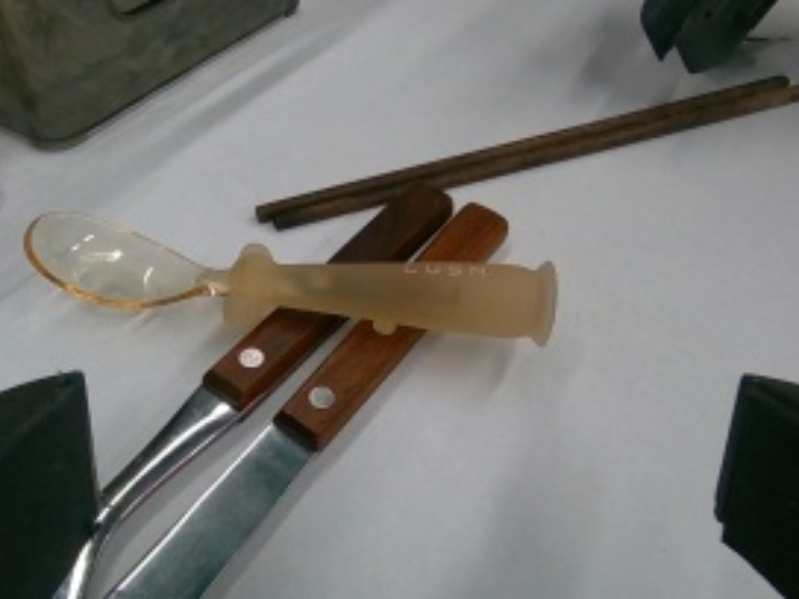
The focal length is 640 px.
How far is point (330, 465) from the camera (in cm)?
14.6
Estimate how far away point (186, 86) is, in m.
0.243
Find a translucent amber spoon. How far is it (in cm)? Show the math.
Position in the image: (110, 265)
Endpoints: (29, 256), (555, 310)
Size in pixels = √((555 − 29)² + (310 − 256)²) = 529 px
Real size ≈ 12.5 cm
Distance = focal length × real size / size in pixels = 640 × 12.5 / 529 = 15.1 cm
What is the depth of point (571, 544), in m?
0.138
